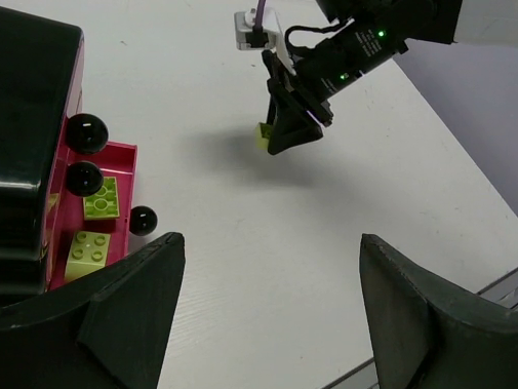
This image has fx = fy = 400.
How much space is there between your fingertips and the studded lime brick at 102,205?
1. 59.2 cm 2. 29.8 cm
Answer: 2. 29.8 cm
